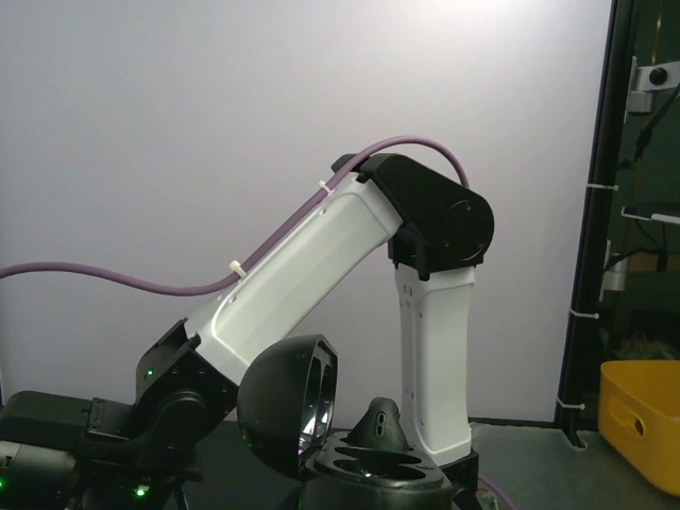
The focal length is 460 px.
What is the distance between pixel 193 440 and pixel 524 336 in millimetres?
611

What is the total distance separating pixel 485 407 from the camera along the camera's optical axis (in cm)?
79.5

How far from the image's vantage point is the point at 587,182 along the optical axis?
28.03 inches

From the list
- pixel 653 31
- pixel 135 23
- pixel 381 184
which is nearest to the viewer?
pixel 381 184

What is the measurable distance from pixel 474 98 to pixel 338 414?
1.904ft

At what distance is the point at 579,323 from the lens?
0.731m

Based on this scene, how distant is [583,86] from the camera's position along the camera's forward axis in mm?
687

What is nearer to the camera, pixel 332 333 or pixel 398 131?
pixel 398 131

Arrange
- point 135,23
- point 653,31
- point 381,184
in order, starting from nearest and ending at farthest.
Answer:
point 381,184 < point 653,31 < point 135,23

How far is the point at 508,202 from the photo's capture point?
731mm

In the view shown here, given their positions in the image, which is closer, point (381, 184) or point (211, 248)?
point (381, 184)

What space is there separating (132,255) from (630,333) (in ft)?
3.189

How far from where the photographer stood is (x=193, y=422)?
31.5 centimetres

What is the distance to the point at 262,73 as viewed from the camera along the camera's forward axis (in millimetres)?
728

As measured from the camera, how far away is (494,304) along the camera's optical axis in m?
0.763

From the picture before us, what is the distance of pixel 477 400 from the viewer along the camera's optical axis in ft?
2.608

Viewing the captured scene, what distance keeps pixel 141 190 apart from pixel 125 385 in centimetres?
34.9

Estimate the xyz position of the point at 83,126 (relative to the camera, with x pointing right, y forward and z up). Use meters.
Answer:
(-0.412, 0.766, 0.206)

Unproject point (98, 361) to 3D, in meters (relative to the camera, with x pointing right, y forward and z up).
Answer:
(-0.427, 0.839, -0.190)

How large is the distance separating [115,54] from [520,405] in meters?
0.882

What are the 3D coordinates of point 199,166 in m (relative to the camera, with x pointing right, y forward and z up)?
(-0.226, 0.763, 0.143)

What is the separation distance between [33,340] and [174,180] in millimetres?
393

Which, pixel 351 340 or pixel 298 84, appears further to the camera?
pixel 351 340
